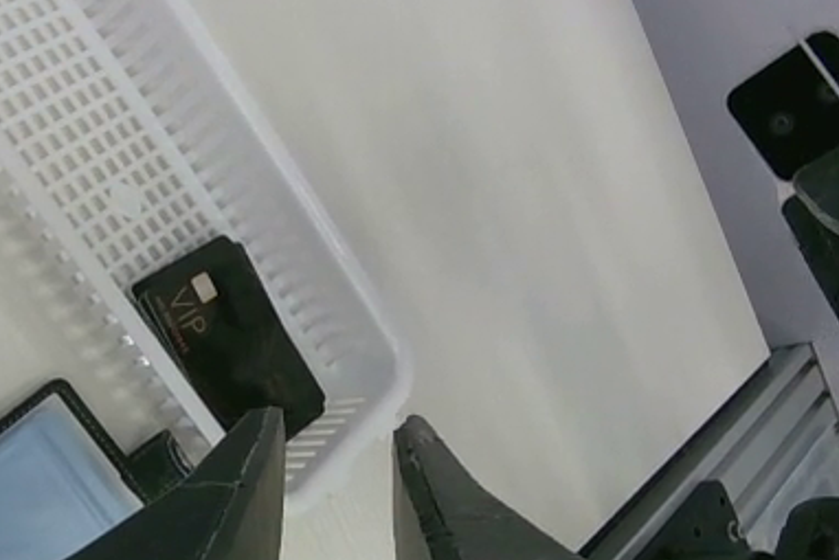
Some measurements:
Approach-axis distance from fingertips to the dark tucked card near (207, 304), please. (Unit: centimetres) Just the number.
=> 15
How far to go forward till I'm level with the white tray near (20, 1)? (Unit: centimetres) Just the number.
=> 24
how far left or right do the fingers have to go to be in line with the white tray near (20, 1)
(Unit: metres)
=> left by 0.13
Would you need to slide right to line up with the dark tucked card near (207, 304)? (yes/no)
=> no
